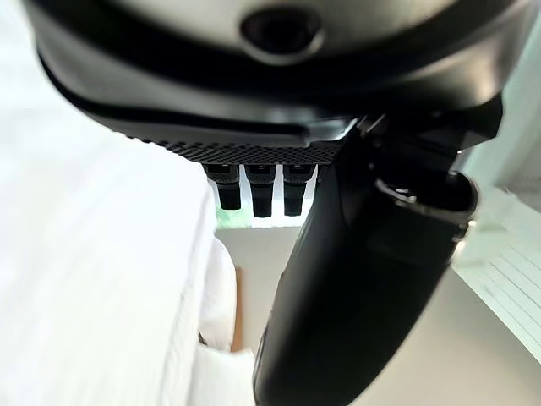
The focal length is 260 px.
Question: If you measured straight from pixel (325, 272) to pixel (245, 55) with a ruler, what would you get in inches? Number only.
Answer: 2.1

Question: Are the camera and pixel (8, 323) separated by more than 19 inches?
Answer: no

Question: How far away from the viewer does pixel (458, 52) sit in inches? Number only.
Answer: 1.9

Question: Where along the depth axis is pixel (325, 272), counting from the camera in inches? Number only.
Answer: 2.7

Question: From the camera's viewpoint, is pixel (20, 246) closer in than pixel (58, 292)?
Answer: yes

